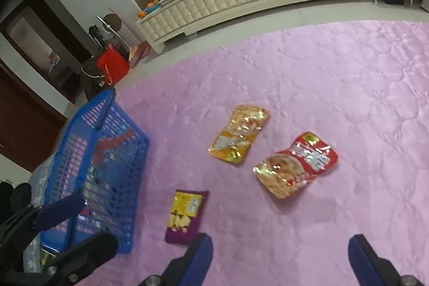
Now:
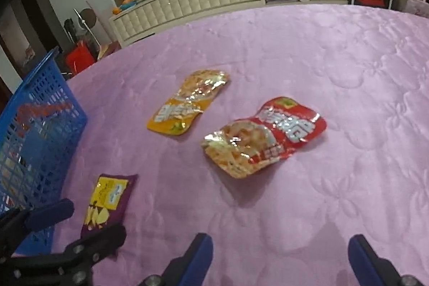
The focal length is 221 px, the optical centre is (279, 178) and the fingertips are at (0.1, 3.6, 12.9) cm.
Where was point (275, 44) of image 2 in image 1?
[303, 77]
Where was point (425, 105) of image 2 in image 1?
[419, 132]
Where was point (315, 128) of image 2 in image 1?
[330, 161]
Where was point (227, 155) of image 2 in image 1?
[272, 180]
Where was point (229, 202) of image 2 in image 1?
[275, 211]
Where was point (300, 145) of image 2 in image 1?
[320, 172]
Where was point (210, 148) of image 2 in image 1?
[261, 175]
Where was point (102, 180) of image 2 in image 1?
[178, 195]
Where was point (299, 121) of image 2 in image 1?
[319, 156]
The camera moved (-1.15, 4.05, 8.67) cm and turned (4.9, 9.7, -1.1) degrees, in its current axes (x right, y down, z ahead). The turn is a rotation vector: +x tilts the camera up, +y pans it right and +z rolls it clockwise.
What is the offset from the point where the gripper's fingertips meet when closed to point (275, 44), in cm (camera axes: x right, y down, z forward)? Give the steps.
Same point in image 1: (303, 77)
Lens distortion: too large to triangulate
Depth ≈ 24.1 cm
Right of the camera ≈ -0.5 cm
Down from the camera ≈ -16.9 cm
From the fingertips = (right, down, depth) - fingertips = (-0.5, -16.9, 24.1) - (0.1, 3.6, 12.9) = (-0.6, -20.5, 11.2) cm
Between the fingers? no
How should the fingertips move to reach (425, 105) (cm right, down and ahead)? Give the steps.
Same point in image 1: (419, 132)
Lens distortion: noticeable, but triangulation still works here
Without the rotation = (419, 132) rotated by (-4.9, -9.7, 1.1) degrees = (370, 157)
Parallax in x = 370 - 425 = -55 px
Pixels from centre = 370 - 279 = 91 px
Depth = (focal length * move right - pixels from centre * move ahead) / parallax = (221 * (-1.15) - 91 * 8.67) / (-55) = (-254.15 - 788.97) / (-55) = -1043.12 / (-55) = 19.0 cm
Right of the camera ≈ 15.7 cm
Down from the camera ≈ -7.8 cm
From the fingertips = (right, down, depth) - fingertips = (15.7, -7.8, 19.0) - (0.1, 3.6, 12.9) = (15.6, -11.4, 6.1) cm
Between the fingers? no
